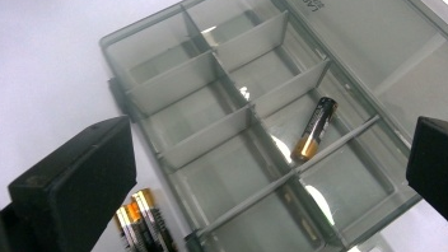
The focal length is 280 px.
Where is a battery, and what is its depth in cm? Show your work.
Position in the image: (304, 149)
Edge pixels: (299, 161), (331, 99)
Apparent span = sqrt((331 - 299)^2 + (161 - 99)^2) = 70 px
Physical span: about 5.1 cm
Distance from the camera = focal length * physical span / apparent span = 280 * 5.1 / 70 = 20.4 cm
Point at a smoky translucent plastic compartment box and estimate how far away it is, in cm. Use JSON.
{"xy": [327, 3], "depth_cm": 24.9}
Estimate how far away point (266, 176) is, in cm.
19.5
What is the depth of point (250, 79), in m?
0.224
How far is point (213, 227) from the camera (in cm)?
14.6
